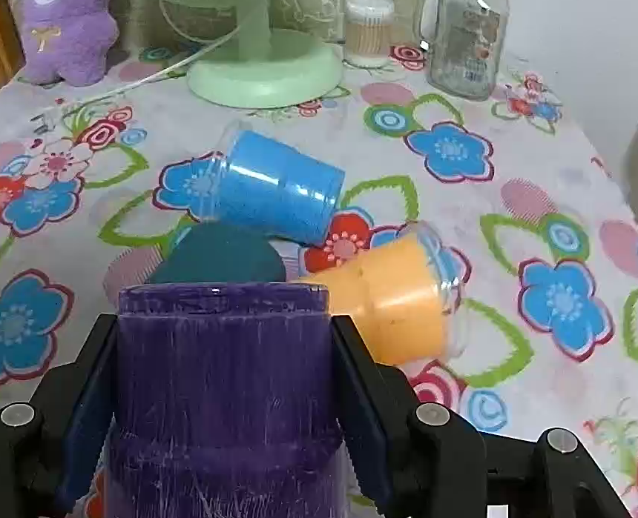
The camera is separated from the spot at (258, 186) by 10.7 inches.
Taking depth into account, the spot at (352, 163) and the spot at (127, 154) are 7.8 inches apart.
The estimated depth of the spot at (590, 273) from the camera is 12.0 inches.
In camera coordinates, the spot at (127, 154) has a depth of 14.7 inches.
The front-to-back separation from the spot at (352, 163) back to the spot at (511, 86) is 4.5 inches.
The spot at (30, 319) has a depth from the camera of 10.1 inches.
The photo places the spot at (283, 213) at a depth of 11.0 inches.
